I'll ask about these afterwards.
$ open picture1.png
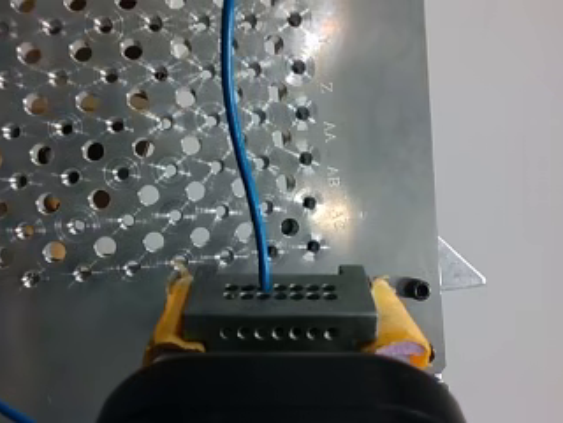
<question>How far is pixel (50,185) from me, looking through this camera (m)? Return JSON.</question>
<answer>{"estimate_m": 0.216}</answer>
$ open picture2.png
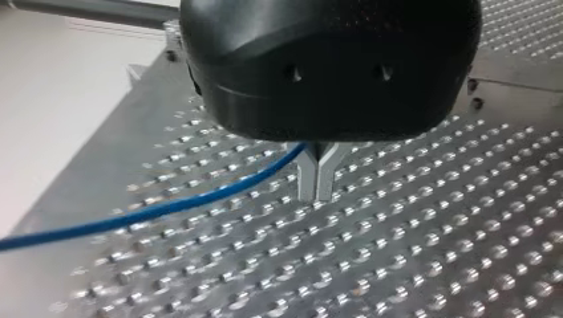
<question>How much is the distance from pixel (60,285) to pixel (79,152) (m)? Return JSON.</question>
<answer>{"estimate_m": 0.101}</answer>
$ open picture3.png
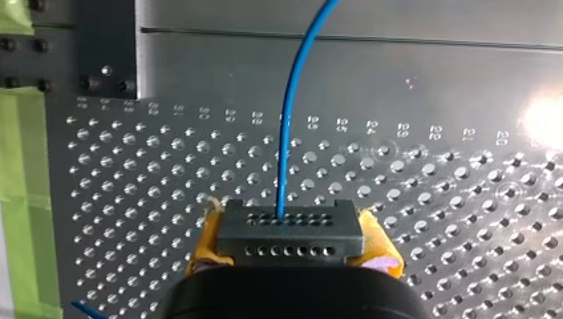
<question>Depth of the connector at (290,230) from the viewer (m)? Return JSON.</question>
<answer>{"estimate_m": 0.112}</answer>
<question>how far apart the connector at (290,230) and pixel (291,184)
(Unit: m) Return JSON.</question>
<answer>{"estimate_m": 0.176}</answer>
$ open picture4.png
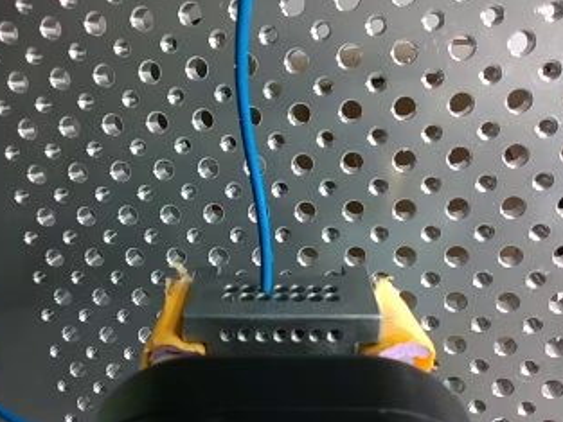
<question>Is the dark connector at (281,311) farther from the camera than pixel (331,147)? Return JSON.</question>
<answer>{"estimate": false}</answer>
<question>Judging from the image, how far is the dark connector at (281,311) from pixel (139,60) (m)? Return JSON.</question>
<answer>{"estimate_m": 0.148}</answer>
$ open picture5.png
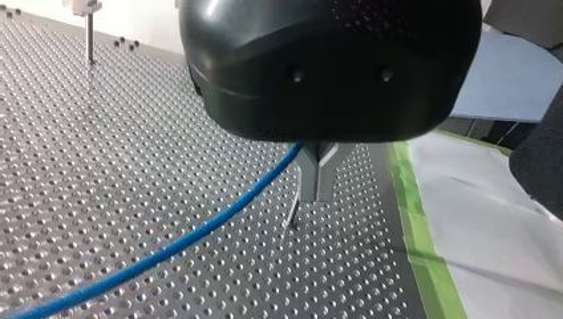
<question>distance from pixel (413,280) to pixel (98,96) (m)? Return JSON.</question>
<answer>{"estimate_m": 0.527}</answer>
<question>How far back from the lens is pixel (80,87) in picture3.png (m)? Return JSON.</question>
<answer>{"estimate_m": 0.302}</answer>
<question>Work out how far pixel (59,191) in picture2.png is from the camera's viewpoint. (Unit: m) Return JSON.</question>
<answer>{"estimate_m": 0.245}</answer>
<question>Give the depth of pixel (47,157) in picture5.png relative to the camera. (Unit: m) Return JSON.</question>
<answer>{"estimate_m": 0.481}</answer>
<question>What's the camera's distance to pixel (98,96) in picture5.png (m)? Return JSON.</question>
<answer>{"estimate_m": 0.630}</answer>
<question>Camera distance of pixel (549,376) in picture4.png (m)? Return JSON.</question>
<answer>{"estimate_m": 0.228}</answer>
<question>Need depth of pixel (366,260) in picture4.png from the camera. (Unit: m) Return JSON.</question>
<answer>{"estimate_m": 0.228}</answer>
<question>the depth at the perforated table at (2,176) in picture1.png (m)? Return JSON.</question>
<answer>{"estimate_m": 0.212}</answer>
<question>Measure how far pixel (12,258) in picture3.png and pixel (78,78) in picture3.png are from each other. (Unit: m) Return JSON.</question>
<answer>{"estimate_m": 0.180}</answer>
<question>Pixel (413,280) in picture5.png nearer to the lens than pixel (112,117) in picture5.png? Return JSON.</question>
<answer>{"estimate": true}</answer>
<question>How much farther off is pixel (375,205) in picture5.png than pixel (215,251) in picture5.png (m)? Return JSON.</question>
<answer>{"estimate_m": 0.151}</answer>
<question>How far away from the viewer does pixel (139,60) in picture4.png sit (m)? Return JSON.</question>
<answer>{"estimate_m": 0.220}</answer>
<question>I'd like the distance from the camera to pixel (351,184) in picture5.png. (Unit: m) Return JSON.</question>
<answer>{"estimate_m": 0.610}</answer>
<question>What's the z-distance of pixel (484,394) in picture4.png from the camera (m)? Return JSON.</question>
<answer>{"estimate_m": 0.235}</answer>
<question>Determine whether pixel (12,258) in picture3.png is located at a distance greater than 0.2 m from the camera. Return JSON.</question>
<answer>{"estimate": true}</answer>
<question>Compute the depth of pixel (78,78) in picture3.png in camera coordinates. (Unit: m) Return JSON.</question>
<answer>{"estimate_m": 0.303}</answer>
